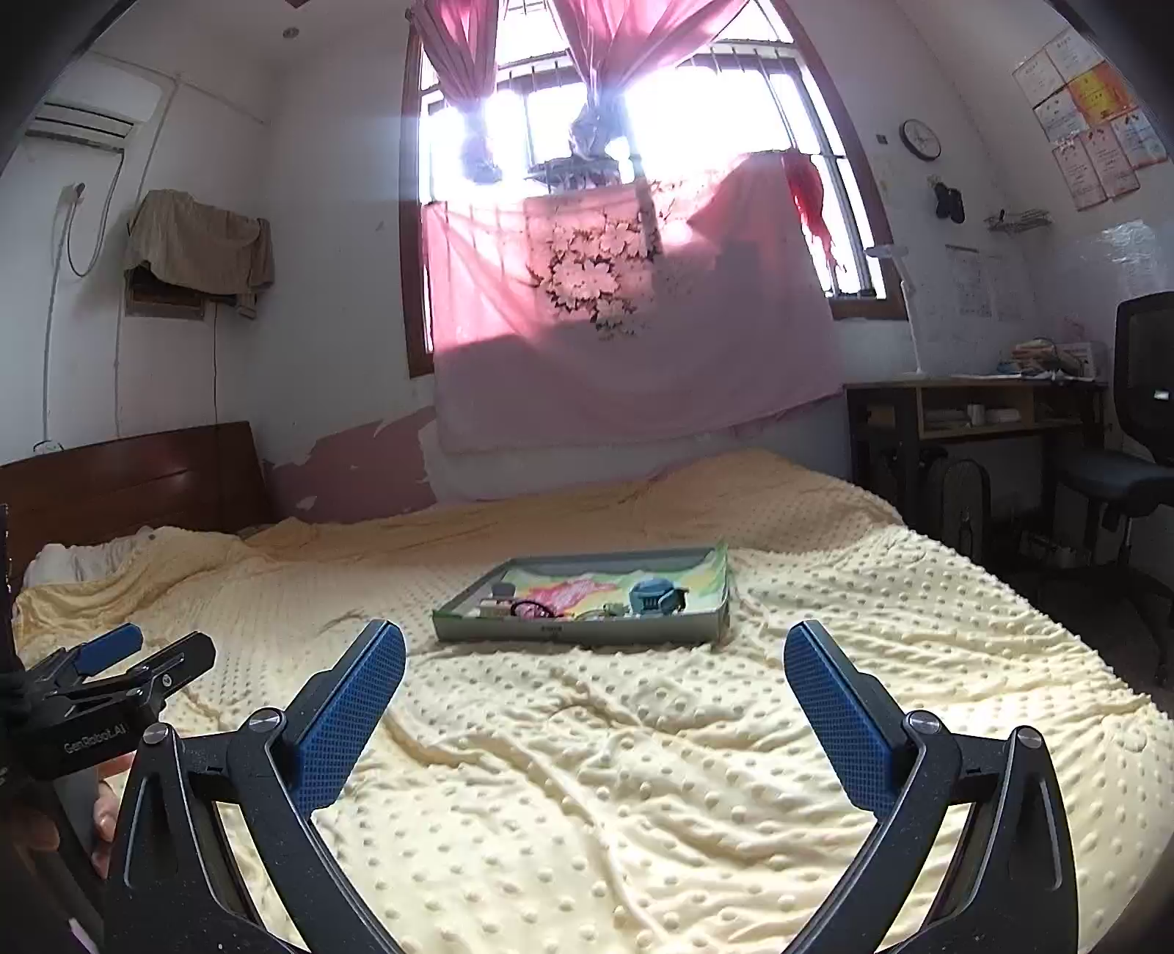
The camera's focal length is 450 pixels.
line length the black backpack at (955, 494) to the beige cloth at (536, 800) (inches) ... 45.9
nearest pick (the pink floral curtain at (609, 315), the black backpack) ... black backpack
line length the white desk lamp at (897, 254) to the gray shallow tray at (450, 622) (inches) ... 59.6
